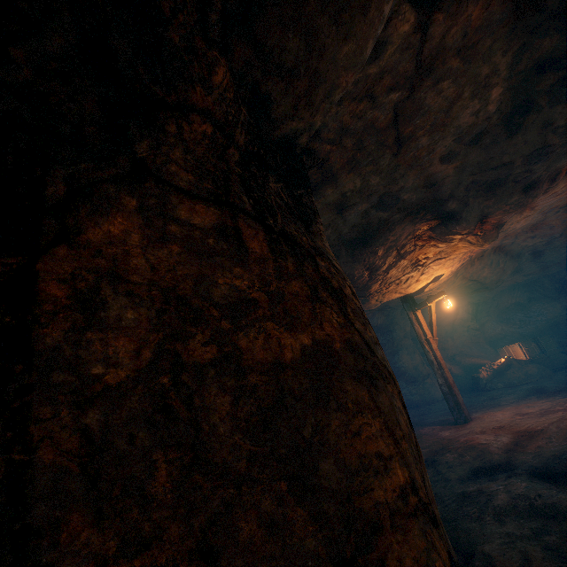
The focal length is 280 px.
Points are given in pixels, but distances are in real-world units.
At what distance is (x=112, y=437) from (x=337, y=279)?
67.0 inches

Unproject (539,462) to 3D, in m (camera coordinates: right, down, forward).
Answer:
(4.55, 3.17, 5.03)

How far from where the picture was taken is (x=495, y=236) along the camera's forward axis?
25.2ft

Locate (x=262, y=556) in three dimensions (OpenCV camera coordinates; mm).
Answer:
(-83, 1094, 1135)

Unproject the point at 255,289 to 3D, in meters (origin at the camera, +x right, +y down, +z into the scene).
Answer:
(-0.17, 0.03, 1.68)

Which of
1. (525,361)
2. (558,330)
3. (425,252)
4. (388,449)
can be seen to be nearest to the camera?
(388,449)

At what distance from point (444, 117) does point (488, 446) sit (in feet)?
22.2

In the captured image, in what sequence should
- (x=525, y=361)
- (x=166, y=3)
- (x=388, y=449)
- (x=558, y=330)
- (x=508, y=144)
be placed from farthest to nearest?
(x=558, y=330) → (x=525, y=361) → (x=508, y=144) → (x=166, y=3) → (x=388, y=449)

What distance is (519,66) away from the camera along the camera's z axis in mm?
3787

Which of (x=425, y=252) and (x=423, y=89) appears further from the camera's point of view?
(x=425, y=252)

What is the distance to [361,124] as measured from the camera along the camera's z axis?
153 inches

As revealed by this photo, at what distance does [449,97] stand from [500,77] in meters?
0.71

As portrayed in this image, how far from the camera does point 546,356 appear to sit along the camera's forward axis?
15.5 meters

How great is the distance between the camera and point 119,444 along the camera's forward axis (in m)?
1.11

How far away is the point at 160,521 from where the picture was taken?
110 cm

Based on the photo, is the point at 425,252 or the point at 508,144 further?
the point at 425,252

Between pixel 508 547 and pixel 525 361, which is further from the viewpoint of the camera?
pixel 525 361

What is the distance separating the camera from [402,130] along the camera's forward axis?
4.21 meters

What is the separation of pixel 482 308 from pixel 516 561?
1962cm

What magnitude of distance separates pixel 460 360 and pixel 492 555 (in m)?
18.0

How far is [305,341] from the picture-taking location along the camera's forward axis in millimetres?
1685

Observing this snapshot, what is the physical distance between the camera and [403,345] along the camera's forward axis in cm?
1656

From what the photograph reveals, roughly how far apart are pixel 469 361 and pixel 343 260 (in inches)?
630
